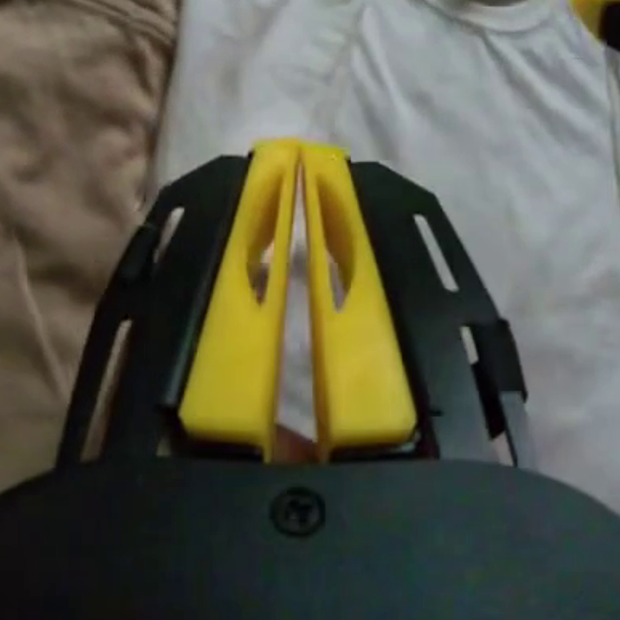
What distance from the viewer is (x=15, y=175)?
0.614 ft

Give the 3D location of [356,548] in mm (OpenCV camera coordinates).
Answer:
(6, 30, 54)

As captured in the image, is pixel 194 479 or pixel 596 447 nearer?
pixel 194 479

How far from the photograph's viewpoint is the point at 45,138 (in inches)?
7.44

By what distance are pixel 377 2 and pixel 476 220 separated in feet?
0.618

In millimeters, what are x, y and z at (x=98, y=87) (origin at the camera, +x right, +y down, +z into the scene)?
(-109, -107, 194)

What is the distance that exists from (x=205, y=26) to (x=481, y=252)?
0.838 ft

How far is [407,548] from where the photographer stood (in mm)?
54

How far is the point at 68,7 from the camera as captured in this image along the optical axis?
0.176 metres

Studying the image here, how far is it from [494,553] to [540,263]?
0.351m

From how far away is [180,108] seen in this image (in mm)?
224

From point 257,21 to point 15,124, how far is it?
0.545 ft

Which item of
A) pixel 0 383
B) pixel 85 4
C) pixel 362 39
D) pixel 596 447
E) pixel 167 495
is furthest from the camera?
pixel 596 447

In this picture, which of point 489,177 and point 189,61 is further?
point 489,177

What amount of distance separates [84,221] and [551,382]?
14.58 inches

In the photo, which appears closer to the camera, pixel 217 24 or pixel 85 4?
pixel 85 4

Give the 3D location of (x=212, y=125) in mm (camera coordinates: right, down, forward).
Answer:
(-55, -100, 233)

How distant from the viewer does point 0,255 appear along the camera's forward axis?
0.193 metres

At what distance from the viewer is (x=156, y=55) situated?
206mm

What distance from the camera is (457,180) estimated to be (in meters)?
0.323

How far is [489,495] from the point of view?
0.057 m

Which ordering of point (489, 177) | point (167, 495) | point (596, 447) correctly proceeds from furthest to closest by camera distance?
point (596, 447), point (489, 177), point (167, 495)

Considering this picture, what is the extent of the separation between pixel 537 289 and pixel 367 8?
0.873 feet
